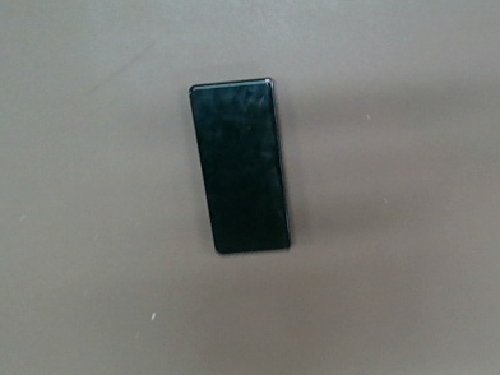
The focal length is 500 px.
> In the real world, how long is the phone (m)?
~0.155 m.
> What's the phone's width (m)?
~0.072 m.
